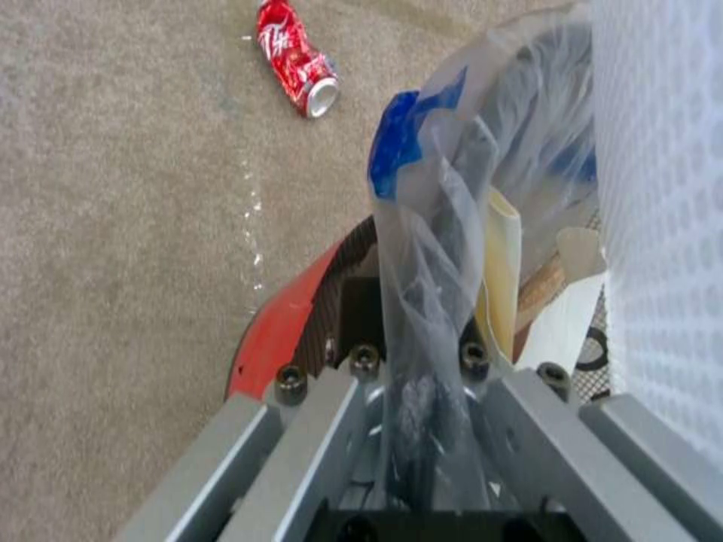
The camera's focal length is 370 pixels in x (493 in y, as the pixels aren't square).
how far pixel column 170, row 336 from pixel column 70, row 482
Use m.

0.12 m

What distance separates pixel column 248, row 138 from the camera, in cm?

49 cm

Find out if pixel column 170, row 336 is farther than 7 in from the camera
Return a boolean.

true

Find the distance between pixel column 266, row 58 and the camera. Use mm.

531 mm

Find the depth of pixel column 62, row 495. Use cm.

32 cm

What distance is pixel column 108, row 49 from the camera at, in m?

0.45 m

